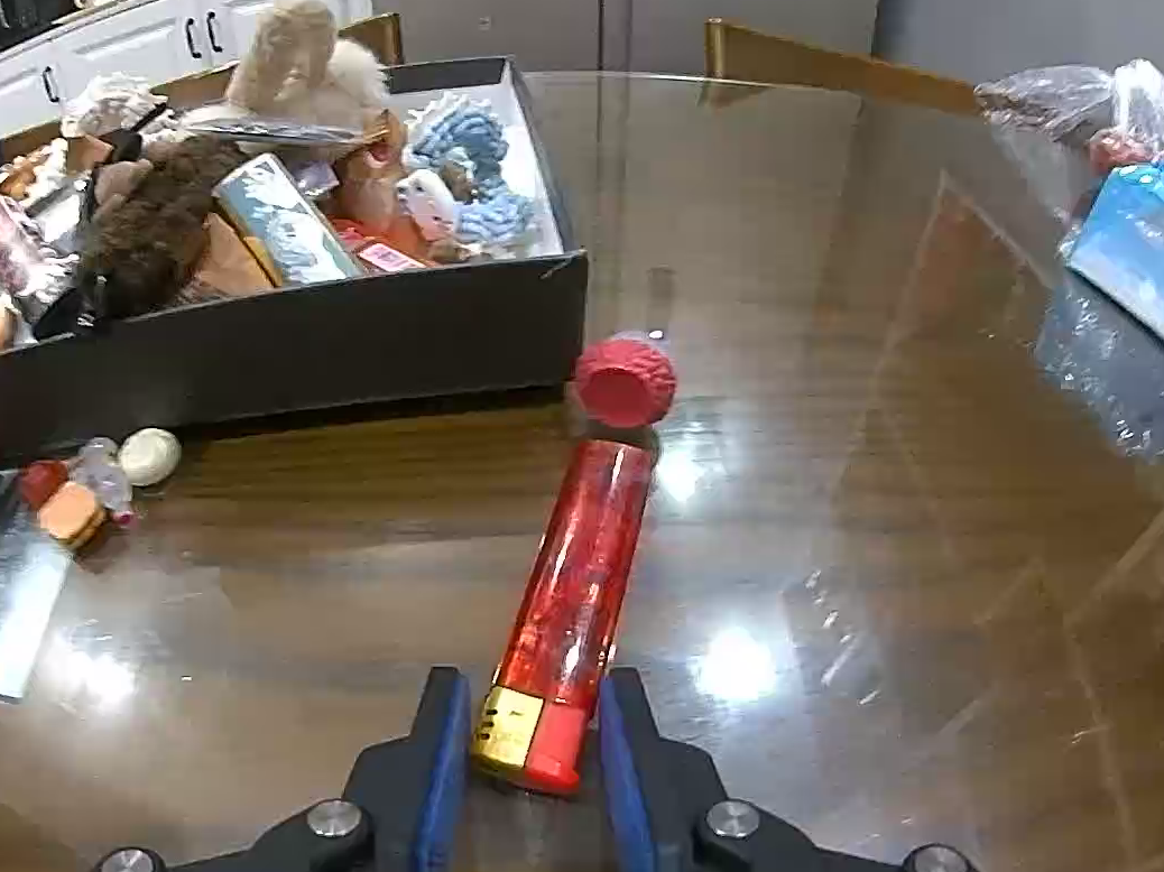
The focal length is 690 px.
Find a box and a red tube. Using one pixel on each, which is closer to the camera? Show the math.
Box: pixel (501, 324), depth ≈ 16.6 cm
Red tube: pixel (539, 703), depth ≈ 11.2 cm
Compare the depths: 11.2 < 16.6
Closer to the camera: red tube
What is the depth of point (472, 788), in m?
0.12
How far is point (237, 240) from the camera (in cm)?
16.0
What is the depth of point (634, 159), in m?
0.29
